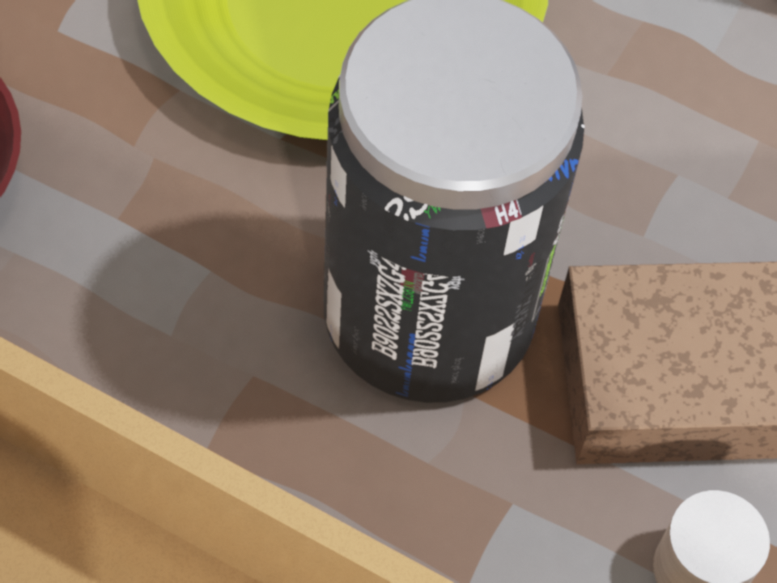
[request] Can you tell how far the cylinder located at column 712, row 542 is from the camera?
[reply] 0.586 meters
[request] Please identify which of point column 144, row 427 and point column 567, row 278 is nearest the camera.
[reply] point column 144, row 427
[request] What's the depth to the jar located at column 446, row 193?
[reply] 0.515 meters
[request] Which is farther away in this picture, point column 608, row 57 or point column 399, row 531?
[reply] point column 608, row 57
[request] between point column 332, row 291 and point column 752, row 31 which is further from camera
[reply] point column 752, row 31
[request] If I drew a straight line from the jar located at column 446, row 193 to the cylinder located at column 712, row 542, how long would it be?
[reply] 0.169 meters
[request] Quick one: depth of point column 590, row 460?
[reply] 0.631 meters
